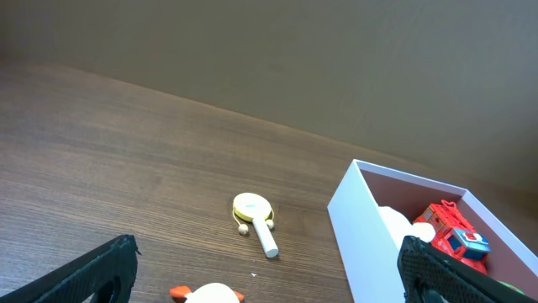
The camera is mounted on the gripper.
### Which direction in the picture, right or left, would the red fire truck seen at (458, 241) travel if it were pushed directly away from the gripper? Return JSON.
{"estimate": "right"}

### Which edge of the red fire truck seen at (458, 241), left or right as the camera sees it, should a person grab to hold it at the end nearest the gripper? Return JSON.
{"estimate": "left"}

